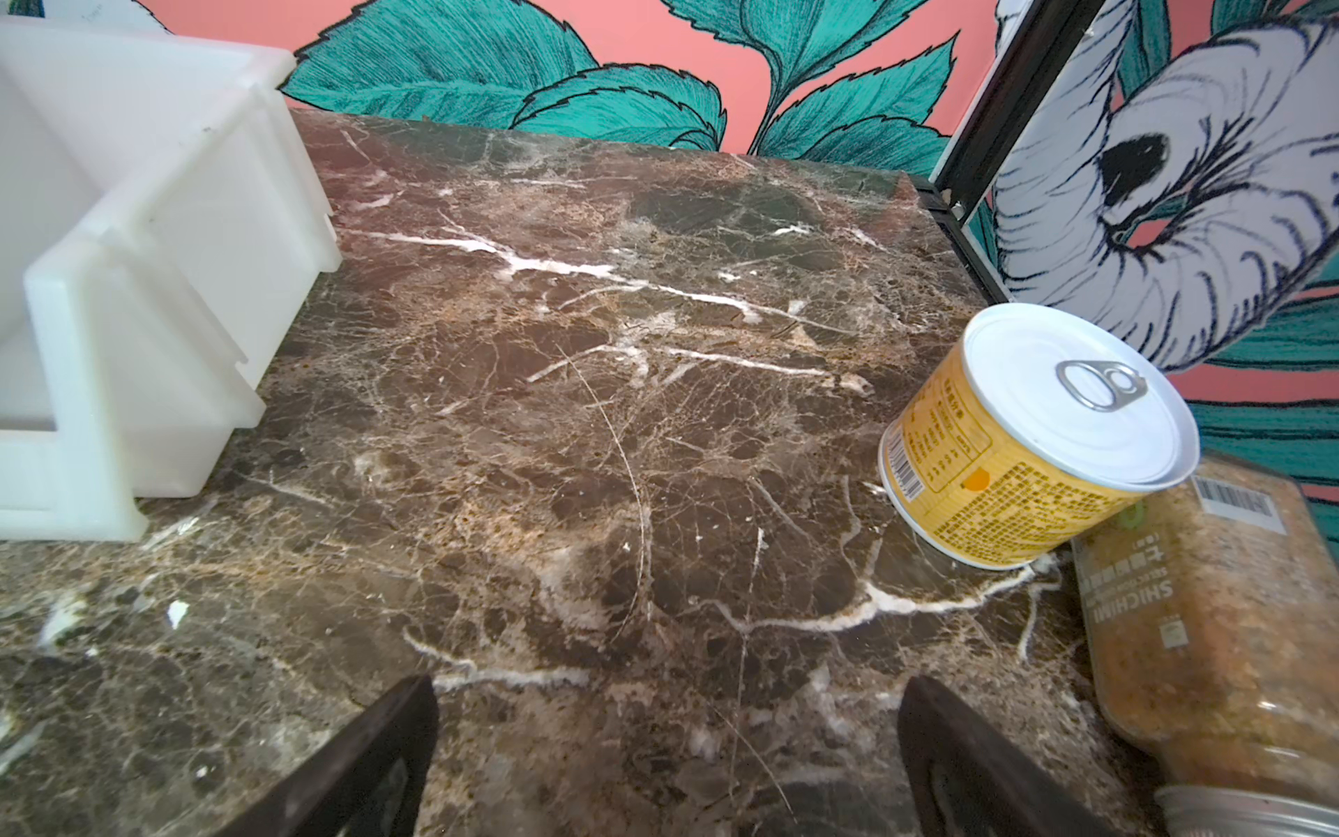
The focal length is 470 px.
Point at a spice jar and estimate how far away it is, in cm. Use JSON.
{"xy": [1218, 637], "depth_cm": 13.1}
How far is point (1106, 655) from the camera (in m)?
0.158
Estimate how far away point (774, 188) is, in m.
0.333
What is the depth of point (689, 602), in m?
0.166
